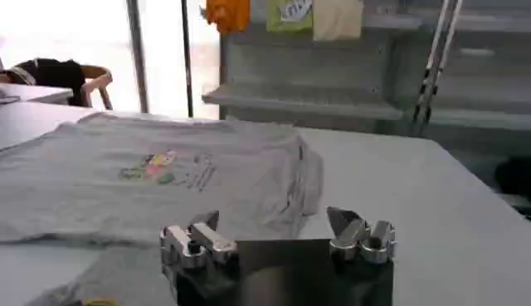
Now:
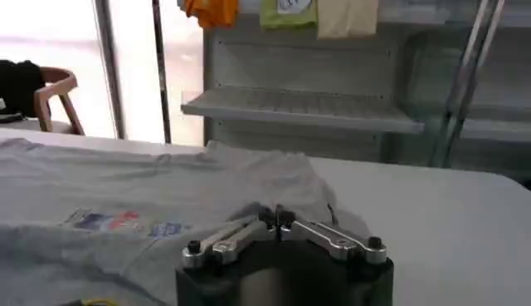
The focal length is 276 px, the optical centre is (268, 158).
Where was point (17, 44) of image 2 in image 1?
[59, 44]
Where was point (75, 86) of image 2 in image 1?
[111, 81]
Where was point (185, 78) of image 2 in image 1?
[205, 75]
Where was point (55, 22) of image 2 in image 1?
[93, 27]
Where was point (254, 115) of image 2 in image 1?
[261, 105]
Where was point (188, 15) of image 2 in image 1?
[209, 22]
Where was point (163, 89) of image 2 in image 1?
[189, 84]
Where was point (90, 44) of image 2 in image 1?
[126, 46]
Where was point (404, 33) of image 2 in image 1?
[391, 35]
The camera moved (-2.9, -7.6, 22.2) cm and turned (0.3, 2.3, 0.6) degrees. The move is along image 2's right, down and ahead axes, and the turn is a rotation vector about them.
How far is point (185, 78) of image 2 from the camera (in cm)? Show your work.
Same point in image 1: (205, 75)
Lens distortion: small
Corrected for the turn = (205, 75) rotated by (-0.3, -2.3, -0.6) degrees = (192, 76)
Shift in x = 192 − 185 = 7 px, too small to triangulate
Estimated depth ≈ 159.9 cm
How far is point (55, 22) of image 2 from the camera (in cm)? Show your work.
Same point in image 1: (93, 27)
Lens distortion: small
Corrected for the turn = (93, 27) rotated by (-0.3, -2.3, -0.6) degrees = (76, 27)
Shift in x = 76 − 55 = 21 px
Pixels from centre = 76 − 268 = -192 px
Depth = (focal length × move right − pixels from centre × move ahead) / shift = (276 × (-2.9) − (-192) × 22.2) / 21 = (-800.4 − (-4262.4)) / 21 = 3462 / 21 = 164.9 cm
